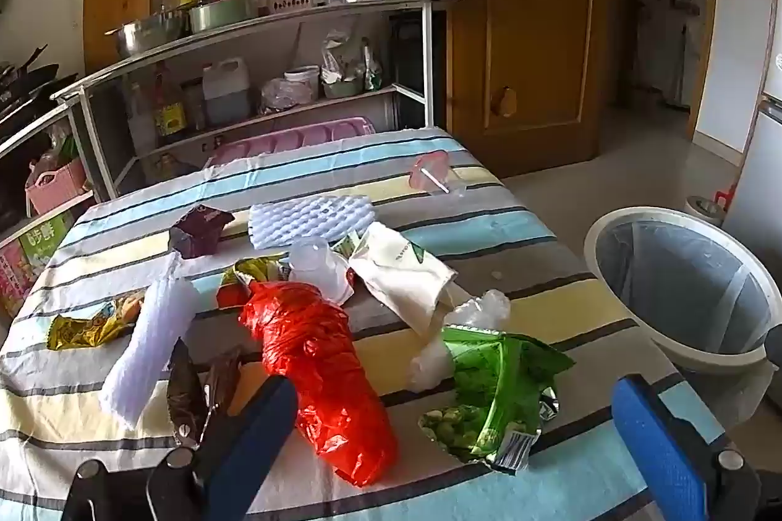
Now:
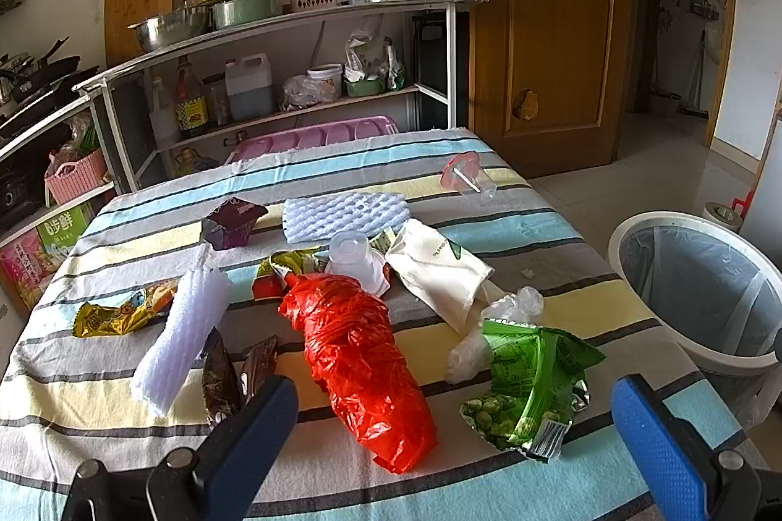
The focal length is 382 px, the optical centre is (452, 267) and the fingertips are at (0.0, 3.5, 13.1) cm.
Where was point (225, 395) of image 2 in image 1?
[191, 406]
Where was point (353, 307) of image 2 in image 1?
[310, 316]
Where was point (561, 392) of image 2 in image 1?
[527, 401]
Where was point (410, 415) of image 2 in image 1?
[368, 428]
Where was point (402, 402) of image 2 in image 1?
[359, 414]
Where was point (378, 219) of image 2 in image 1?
[343, 223]
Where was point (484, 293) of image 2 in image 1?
[448, 297]
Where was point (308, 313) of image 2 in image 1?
[265, 322]
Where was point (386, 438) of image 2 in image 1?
[344, 451]
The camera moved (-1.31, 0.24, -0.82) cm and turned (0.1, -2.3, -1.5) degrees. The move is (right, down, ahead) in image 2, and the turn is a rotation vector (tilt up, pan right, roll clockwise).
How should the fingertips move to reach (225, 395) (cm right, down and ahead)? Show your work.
Match in image 1: (191, 406)
Lens distortion: too large to triangulate
Depth ≈ 17.4 cm
Right of the camera ≈ -12.5 cm
Down from the camera ≈ 7.0 cm
Offset = (right, down, depth) − fingertips = (-12.5, 7.0, 17.4) − (0.0, 3.5, 13.1) = (-12.5, 3.5, 4.3) cm
Between the fingers? no
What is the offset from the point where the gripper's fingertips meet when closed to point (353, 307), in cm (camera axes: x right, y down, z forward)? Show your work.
Match in image 1: (310, 316)
Lens distortion: too large to triangulate
Depth ≈ 18.5 cm
Right of the camera = (x − centre x) × depth / focal length = (353 − 452) × 18.5 / 382 = -4.8 cm
Down from the camera = (y − centre y) × depth / focal length = (307 − 267) × 18.5 / 382 = 1.9 cm
Offset = (right, down, depth) − fingertips = (-4.8, 1.9, 18.5) − (0.0, 3.5, 13.1) = (-4.8, -1.6, 5.4) cm
Between the fingers? no
